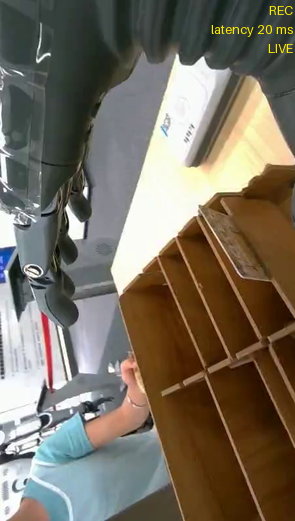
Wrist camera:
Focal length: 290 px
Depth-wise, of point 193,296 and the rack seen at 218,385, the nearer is the rack seen at 218,385.
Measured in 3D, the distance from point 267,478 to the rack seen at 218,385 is 0.057 meters.
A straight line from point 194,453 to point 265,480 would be 0.056 meters long.
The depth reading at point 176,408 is 0.228 meters.
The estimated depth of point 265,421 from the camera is 0.195 meters.
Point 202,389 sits 0.244 meters from the camera.
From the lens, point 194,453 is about 0.214 meters away.
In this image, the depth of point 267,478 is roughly 0.174 meters.
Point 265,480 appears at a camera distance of 0.173 meters.
